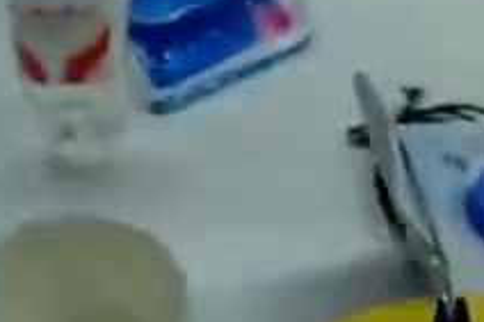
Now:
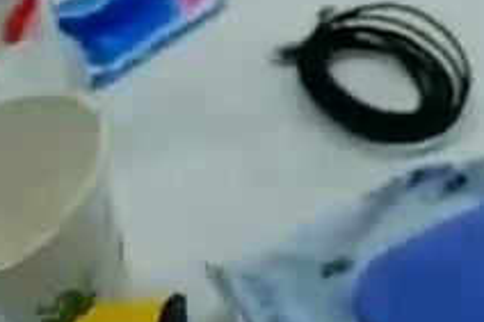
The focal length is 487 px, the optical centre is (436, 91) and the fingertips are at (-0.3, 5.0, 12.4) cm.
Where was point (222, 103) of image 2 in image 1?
[292, 171]
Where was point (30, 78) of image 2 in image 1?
[86, 115]
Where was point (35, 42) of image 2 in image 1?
[98, 83]
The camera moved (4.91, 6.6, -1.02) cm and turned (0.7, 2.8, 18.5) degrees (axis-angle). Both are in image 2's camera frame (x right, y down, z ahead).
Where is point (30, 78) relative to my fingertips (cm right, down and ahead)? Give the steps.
Match in image 1: (86, 115)
Lens distortion: too large to triangulate
Depth ≈ 17.6 cm
Right of the camera ≈ -19.9 cm
Down from the camera ≈ -0.6 cm
Offset = (right, down, depth) − fingertips = (-19.9, -0.6, 17.6) − (-0.3, 5.0, 12.4) = (-19.6, -5.6, 5.2) cm
Between the fingers? no
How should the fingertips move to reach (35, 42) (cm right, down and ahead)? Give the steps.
Match in image 1: (98, 83)
Lens distortion: too large to triangulate
Depth ≈ 17.0 cm
Right of the camera ≈ -18.9 cm
Down from the camera ≈ -2.3 cm
Offset = (right, down, depth) − fingertips = (-18.9, -2.3, 17.0) − (-0.3, 5.0, 12.4) = (-18.6, -7.3, 4.6) cm
Between the fingers? no
